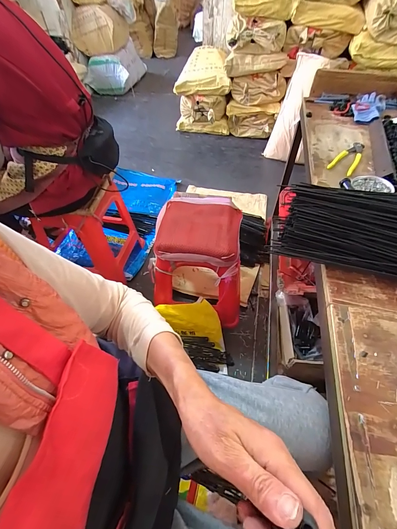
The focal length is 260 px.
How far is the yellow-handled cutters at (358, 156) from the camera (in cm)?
71.5
